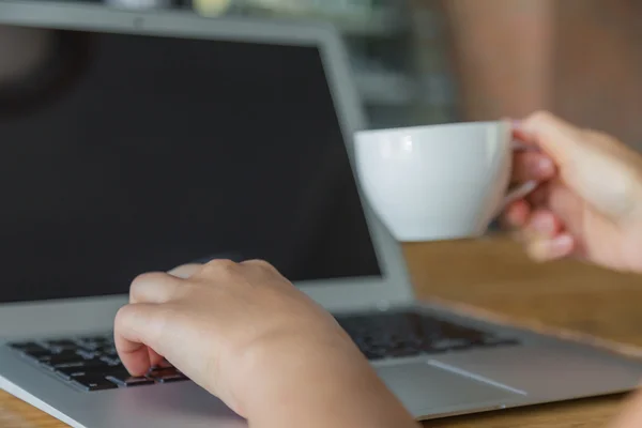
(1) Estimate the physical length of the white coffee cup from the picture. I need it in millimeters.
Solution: 97
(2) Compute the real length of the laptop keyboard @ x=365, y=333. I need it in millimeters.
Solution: 276
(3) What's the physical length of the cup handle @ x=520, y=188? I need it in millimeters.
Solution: 45
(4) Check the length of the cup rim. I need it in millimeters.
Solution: 85
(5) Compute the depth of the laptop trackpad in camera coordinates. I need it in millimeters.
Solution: 618
